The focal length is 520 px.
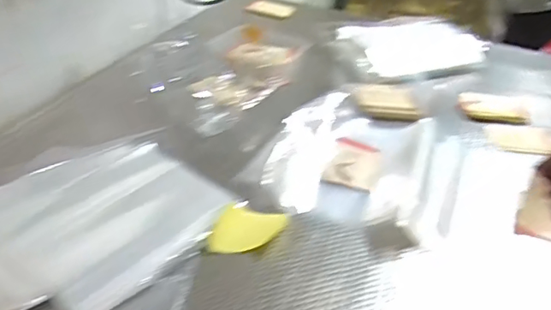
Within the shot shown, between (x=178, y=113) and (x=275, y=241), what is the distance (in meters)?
0.41

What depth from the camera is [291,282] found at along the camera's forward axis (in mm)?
728

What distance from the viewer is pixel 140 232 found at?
79.2cm

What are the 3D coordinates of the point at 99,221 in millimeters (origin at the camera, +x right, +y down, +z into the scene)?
(-271, 102, 808)

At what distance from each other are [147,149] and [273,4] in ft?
2.89

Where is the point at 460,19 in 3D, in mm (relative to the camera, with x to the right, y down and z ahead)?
(952, -697, 2697)

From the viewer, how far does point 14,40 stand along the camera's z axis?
95.2 cm

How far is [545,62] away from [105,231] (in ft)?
3.91

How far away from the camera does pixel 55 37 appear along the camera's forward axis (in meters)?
1.04

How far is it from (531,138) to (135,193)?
78.0cm

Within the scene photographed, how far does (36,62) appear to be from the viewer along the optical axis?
997 millimetres

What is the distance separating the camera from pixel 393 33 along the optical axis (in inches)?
53.95

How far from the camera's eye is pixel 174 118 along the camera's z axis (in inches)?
42.47

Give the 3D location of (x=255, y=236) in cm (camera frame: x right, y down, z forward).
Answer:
(-3.0, 12.2, 78.2)

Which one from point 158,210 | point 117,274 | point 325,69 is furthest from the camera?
point 325,69

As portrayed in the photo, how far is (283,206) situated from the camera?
0.84m

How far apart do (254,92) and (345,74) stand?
28.0 centimetres

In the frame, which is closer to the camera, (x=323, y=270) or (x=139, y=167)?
(x=323, y=270)

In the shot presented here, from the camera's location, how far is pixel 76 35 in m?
1.09

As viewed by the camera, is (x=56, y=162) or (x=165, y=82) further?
(x=165, y=82)

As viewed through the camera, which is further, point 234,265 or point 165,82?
point 165,82

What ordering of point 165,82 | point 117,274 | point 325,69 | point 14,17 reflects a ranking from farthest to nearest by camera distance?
1. point 325,69
2. point 165,82
3. point 14,17
4. point 117,274

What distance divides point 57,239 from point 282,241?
1.078 feet
